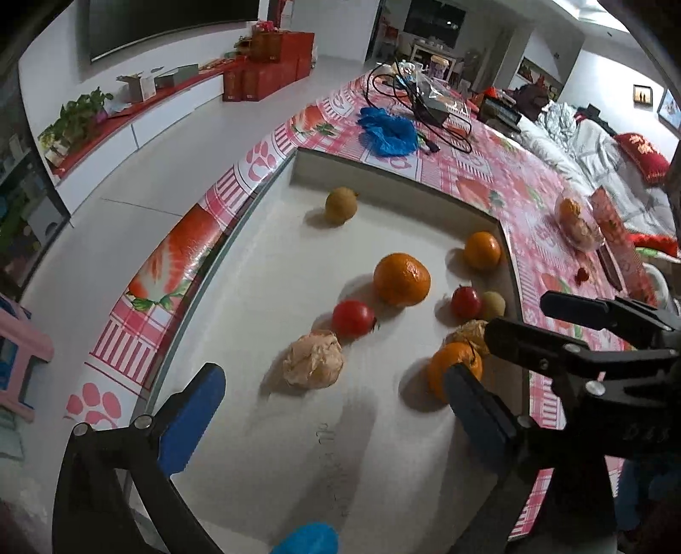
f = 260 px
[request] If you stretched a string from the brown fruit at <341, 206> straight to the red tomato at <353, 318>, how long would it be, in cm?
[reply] Somewhere around 9.6 cm.
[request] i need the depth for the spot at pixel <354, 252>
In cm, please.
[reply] It's about 19.7 cm away.
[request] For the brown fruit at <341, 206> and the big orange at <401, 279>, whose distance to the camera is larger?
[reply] The brown fruit is the more distant one.
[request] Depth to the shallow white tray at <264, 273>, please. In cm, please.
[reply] Close to 17.5 cm.
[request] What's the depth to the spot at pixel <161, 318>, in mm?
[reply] I'd say 138 mm.
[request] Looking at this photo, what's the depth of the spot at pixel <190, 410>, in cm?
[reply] Approximately 7.5 cm.
